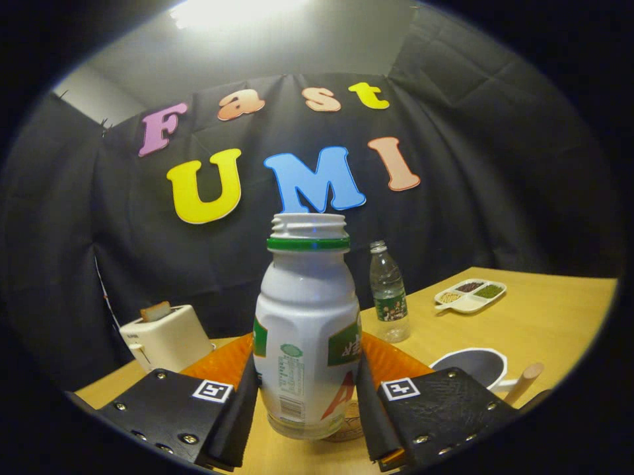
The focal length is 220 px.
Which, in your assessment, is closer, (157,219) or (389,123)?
(157,219)

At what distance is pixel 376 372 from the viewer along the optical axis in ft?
0.26

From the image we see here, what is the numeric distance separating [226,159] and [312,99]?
0.56 meters

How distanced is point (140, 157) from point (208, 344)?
957 mm

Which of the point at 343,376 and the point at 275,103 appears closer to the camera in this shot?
the point at 343,376

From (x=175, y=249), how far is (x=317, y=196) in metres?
0.59

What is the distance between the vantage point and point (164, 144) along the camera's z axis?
0.72m

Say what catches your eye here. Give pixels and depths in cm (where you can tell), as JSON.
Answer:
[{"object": "cream toaster", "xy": [168, 336], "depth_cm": 29.9}, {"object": "white divided tray", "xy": [471, 295], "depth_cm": 39.7}, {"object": "light wooden table", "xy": [541, 323]}, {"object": "round woven coaster", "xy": [349, 429]}, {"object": "clear plastic water bottle", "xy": [389, 293]}]

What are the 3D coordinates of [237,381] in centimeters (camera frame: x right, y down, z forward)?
(-3.4, 7.2, 7.0)

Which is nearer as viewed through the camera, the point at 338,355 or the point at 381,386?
the point at 381,386

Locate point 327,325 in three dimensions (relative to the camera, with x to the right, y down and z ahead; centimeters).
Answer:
(0.5, 4.1, 8.2)

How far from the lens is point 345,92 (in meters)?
0.91

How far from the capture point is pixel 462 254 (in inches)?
33.03

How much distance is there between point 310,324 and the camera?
0.265ft

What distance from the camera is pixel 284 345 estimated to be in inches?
3.19

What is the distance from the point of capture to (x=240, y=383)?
0.225 ft

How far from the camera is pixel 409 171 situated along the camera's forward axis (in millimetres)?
882
